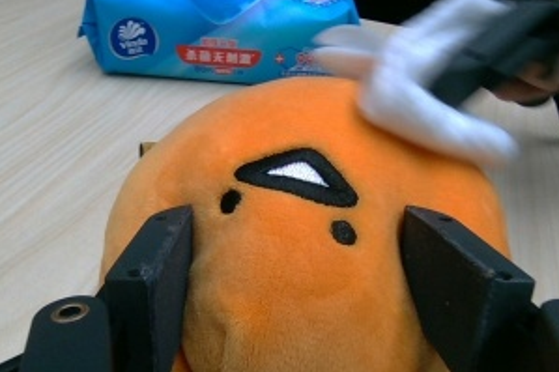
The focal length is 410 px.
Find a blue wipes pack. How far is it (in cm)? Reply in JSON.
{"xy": [199, 32], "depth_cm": 28.4}
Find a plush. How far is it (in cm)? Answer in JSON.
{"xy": [307, 357], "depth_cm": 7.7}
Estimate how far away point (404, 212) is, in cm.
9.4
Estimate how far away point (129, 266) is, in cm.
7.0
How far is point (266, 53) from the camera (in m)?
0.291
